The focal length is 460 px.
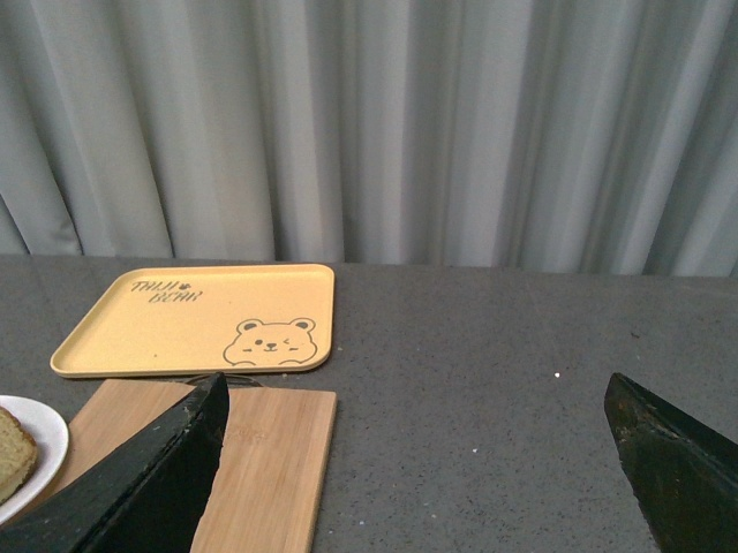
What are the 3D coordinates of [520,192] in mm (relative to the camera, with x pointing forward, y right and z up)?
(688, 227, 134)

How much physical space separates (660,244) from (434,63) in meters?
0.438

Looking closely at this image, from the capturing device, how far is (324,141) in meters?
0.644

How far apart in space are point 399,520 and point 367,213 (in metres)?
0.474

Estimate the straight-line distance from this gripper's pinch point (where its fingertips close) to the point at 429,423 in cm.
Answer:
36.4

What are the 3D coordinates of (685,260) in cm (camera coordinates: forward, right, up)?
(69.3, 48.1, 3.2)

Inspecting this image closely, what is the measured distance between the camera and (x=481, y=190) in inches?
26.45

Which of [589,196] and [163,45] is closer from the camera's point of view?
[163,45]

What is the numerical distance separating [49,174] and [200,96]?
0.941 ft

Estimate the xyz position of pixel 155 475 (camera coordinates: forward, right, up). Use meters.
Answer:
(0.071, -0.034, -0.030)

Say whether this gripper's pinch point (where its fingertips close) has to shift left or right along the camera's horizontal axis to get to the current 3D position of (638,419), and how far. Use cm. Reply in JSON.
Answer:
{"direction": "right", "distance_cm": 4.4}

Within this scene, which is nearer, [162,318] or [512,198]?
[162,318]

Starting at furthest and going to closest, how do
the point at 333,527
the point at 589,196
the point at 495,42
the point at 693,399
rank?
the point at 589,196 → the point at 495,42 → the point at 693,399 → the point at 333,527

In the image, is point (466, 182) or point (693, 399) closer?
point (693, 399)

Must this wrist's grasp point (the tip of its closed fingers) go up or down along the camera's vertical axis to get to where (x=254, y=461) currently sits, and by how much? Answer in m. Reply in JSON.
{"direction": "down", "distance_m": 0.128}

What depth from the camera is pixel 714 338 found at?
1.841ft

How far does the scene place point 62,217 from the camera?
0.717 metres

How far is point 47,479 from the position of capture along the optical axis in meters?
0.371

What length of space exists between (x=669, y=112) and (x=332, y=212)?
473 mm

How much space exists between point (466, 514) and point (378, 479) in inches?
2.98

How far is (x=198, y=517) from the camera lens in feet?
0.286

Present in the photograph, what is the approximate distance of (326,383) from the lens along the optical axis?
19.35 inches

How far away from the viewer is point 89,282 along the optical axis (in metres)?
0.678

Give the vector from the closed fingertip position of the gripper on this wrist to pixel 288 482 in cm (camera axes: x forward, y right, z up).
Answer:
(26.2, -7.2, -13.6)

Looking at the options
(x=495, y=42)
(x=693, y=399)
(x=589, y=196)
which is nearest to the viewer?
(x=693, y=399)

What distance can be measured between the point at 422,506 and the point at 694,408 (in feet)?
1.001

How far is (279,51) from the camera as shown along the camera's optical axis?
0.589 metres
